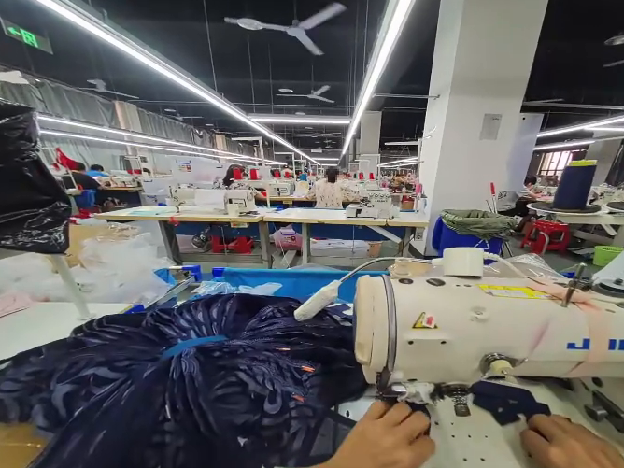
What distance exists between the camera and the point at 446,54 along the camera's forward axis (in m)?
2.42

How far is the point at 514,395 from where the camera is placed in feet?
1.12

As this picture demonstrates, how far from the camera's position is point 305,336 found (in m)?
0.40

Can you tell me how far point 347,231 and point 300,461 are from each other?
90.06 inches

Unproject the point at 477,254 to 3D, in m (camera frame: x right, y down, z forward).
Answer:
(0.174, 0.028, 0.291)

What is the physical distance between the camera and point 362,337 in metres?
0.23

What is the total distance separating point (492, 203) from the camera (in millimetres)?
2811

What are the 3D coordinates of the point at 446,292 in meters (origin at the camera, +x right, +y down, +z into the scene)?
(0.120, 0.069, 0.245)

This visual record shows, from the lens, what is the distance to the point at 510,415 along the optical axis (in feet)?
1.03

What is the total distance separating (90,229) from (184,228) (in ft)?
4.79

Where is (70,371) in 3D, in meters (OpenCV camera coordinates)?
(-0.272, 0.208, 0.350)

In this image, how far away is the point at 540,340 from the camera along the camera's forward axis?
8.15 inches

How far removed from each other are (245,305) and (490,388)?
40.6 centimetres

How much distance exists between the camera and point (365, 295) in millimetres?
244

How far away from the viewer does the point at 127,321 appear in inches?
17.57
